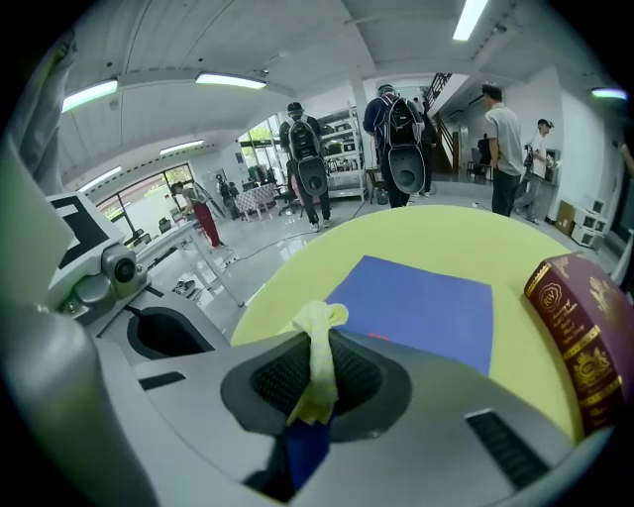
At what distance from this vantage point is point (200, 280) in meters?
1.401

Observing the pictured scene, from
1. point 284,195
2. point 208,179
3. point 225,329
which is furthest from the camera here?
point 208,179

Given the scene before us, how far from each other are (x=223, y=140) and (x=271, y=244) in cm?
497.7

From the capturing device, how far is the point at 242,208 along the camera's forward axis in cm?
357.0

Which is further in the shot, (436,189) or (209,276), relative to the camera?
(436,189)

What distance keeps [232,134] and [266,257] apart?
4.923 metres

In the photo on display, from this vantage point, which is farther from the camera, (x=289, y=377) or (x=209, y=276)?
(x=209, y=276)

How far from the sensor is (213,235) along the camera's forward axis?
8.328 feet

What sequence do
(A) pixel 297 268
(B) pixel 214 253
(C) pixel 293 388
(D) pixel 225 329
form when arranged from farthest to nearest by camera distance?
(B) pixel 214 253
(D) pixel 225 329
(A) pixel 297 268
(C) pixel 293 388

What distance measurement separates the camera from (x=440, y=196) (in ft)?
8.492

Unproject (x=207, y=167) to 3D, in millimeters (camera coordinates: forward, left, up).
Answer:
(4263, 4177, 3262)

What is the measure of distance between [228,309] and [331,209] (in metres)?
2.542

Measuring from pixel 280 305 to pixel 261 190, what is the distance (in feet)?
13.047

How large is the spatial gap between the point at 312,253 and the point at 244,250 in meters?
2.373

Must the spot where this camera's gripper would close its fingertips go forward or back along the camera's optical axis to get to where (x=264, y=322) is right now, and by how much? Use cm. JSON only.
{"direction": "forward", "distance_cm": 5.0}

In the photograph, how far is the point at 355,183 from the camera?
3.525 meters

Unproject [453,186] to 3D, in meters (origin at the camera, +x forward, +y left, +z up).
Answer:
(2.439, -2.881, 1.512)

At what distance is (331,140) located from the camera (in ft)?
9.171

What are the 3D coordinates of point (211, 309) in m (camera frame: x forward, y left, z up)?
(1.245, 1.084, -0.531)

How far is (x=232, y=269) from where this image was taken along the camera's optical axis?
180.9 cm

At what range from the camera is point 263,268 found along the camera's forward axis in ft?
5.503

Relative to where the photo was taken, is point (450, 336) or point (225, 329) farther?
point (225, 329)

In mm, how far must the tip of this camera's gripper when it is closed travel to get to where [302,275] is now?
97

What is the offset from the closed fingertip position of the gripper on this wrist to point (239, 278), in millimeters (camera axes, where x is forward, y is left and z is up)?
(1499, 941, -212)

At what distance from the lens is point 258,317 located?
162 millimetres

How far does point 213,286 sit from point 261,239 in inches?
44.99

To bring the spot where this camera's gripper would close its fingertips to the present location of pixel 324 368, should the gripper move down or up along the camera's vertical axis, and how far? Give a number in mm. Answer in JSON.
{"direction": "down", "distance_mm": 25}
